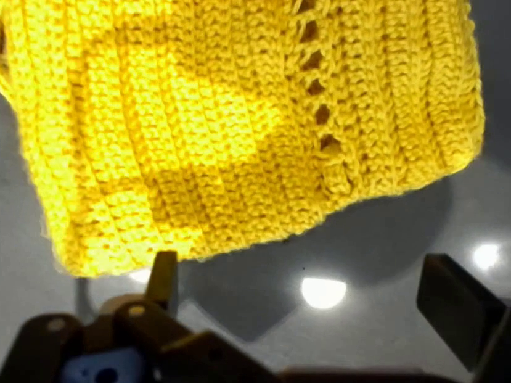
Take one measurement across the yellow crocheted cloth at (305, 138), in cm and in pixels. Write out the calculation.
True span ≈ 26.9 cm
Edge pixels: (21, 138), (481, 138)
Apparent span = 481 − 21 = 460 px
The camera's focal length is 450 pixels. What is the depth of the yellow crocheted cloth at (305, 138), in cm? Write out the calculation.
Depth = focal length × true span / apparent span = 450 × 26.9 / 460 = 26.3 cm
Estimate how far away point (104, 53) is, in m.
0.244
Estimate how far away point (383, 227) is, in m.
0.302
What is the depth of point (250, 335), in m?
0.309
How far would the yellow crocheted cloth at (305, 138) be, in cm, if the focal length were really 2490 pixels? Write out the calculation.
Depth = focal length × true span / apparent span = 2490 × 26.9 / 460 = 145.6 cm
